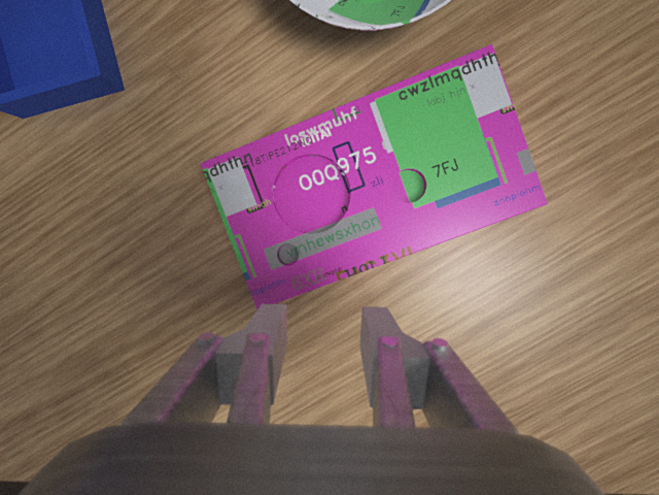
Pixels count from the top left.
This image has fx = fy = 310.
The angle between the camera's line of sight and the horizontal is 85 degrees.
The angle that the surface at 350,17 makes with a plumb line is 49 degrees.
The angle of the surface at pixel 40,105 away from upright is 0 degrees.
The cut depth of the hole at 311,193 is 0.5 centimeters.
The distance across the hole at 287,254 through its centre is 1.3 centimeters.
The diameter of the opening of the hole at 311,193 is 4.4 centimeters.
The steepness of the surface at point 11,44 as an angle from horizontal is 0 degrees.
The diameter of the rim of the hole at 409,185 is 1.9 centimeters.
